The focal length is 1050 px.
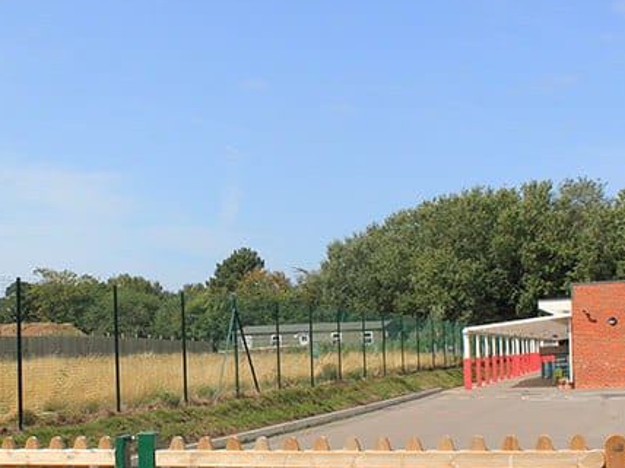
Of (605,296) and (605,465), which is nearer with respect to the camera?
(605,465)

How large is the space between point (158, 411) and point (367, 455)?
14826mm

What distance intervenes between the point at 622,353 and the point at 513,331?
1218 cm

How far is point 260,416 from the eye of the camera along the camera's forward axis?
23.0 metres

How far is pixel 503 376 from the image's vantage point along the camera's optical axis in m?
54.0

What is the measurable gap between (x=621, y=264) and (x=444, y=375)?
32537 mm

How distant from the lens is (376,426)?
23.2m

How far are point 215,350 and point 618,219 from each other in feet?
181

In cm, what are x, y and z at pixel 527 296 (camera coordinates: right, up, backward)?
(1553, -465, -7912)

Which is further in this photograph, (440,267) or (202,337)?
(440,267)

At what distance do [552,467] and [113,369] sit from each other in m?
15.9

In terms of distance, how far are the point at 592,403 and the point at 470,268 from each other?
48571mm

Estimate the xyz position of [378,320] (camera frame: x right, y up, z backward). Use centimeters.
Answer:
(262, -346, -4257)

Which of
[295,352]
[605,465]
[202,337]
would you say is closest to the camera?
[605,465]

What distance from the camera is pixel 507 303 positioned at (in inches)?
3203

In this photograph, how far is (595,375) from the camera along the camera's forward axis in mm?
42781

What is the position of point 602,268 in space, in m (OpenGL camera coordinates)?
(19.88, -2.53, -76.01)

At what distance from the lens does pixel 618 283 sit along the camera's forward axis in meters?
43.1

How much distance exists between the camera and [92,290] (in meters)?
24.3

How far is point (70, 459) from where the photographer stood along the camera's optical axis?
21.6ft

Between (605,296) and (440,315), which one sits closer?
(605,296)

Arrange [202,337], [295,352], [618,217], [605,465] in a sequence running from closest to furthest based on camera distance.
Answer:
1. [605,465]
2. [202,337]
3. [295,352]
4. [618,217]

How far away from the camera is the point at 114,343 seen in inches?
836
